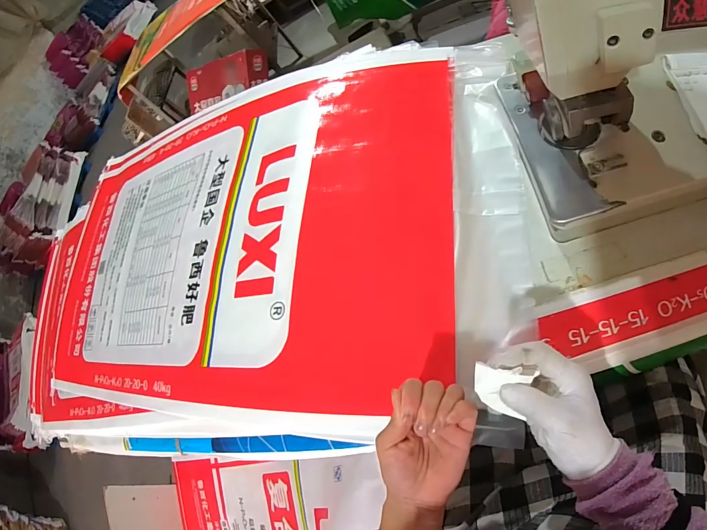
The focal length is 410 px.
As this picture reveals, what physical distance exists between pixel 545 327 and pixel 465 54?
1.448 ft

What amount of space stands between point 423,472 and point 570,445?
0.432ft

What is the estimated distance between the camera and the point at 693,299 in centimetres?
32.5

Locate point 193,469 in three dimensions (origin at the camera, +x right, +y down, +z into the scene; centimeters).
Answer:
(-51.2, 59.3, 106.0)

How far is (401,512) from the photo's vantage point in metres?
0.324

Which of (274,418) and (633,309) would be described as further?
(274,418)

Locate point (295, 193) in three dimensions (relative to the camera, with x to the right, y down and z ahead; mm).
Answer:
(-82, -98, 556)

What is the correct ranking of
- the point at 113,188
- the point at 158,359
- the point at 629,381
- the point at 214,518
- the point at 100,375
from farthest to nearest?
the point at 214,518 > the point at 113,188 > the point at 100,375 > the point at 158,359 > the point at 629,381

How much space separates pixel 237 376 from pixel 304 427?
10.9 cm

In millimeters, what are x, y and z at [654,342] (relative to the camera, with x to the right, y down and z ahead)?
(308, 78, 335)

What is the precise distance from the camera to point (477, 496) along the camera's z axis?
0.427m

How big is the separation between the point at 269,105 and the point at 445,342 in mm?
500

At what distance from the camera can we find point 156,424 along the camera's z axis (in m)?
0.557

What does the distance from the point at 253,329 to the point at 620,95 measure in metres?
0.497

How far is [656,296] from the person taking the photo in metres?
0.348

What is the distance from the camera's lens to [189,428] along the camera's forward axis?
529 mm

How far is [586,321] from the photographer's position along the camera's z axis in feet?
1.257

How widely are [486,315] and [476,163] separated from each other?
0.204 meters

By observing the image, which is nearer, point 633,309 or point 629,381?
point 633,309

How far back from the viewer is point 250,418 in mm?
488

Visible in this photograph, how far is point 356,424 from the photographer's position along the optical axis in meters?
0.433

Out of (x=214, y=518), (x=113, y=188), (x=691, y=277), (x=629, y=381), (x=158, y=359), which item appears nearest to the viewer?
(x=691, y=277)
